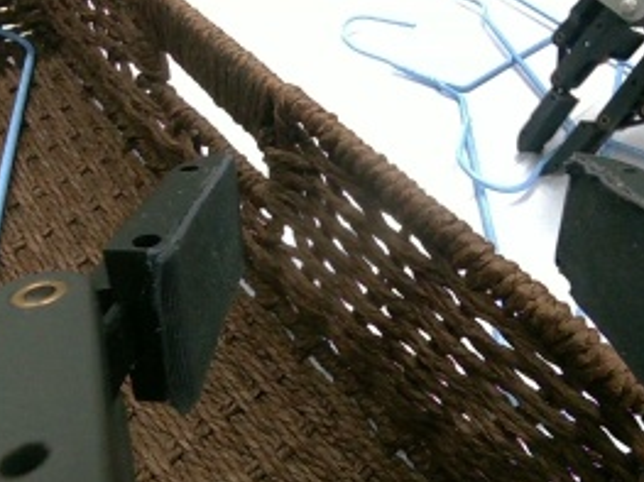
- Okay, pixel x=113, y=321 versus the basket at x=437, y=275: which one's closer to the camera?
- Pixel x=113, y=321.
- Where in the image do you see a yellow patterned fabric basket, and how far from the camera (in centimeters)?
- Not in this picture.
